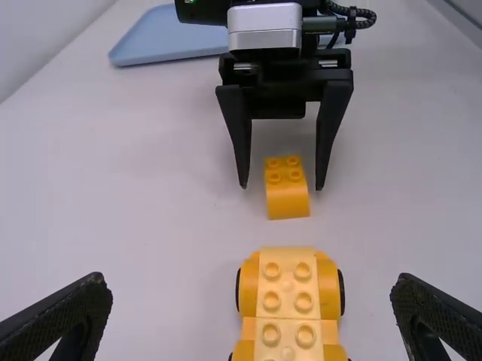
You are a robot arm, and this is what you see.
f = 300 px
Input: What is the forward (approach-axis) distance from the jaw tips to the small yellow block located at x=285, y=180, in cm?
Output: 13 cm
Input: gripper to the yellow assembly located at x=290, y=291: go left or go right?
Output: Right
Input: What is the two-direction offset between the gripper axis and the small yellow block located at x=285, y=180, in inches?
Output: Right 1 in; down 1 in
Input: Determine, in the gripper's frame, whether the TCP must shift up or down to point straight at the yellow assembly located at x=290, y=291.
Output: Down
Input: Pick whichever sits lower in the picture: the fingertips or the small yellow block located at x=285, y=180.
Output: The fingertips
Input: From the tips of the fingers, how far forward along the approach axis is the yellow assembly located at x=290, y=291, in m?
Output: 0.04 m
